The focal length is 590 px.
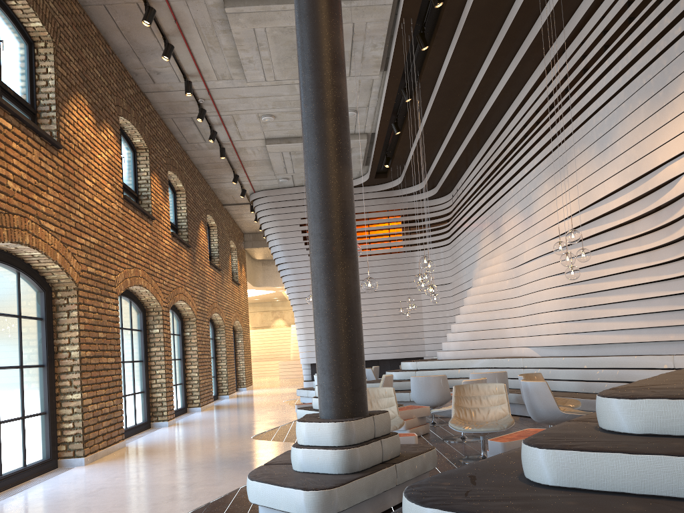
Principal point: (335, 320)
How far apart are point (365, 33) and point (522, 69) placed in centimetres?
250

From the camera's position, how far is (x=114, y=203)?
29.2 feet

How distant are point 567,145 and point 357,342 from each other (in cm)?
545

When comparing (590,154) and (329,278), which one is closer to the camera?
(329,278)

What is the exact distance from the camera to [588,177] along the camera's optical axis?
7553mm

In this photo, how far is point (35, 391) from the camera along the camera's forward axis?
22.6ft

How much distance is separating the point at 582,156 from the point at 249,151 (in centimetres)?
859

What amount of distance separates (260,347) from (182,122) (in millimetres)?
24556

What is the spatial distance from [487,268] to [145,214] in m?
6.60

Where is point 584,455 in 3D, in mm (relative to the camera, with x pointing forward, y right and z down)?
(2462, 1041, 564)

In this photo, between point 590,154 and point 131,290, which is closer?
point 590,154

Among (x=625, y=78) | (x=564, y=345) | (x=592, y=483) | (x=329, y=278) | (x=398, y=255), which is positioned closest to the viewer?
(x=592, y=483)

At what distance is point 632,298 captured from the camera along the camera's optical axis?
747 centimetres

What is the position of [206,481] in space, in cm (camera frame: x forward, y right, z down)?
(585, -128, 160)

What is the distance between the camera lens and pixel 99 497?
541 centimetres

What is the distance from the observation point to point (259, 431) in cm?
953

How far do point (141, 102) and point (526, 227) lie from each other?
7142 millimetres

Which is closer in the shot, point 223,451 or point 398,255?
point 223,451

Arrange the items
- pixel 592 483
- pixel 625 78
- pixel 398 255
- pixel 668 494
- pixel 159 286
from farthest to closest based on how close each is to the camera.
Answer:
pixel 398 255, pixel 159 286, pixel 625 78, pixel 592 483, pixel 668 494

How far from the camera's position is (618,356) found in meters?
7.97

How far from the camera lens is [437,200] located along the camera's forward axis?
55.3ft

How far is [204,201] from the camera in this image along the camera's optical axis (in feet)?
51.9

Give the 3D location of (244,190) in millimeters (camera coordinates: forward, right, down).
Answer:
(16869, -2588, -3729)
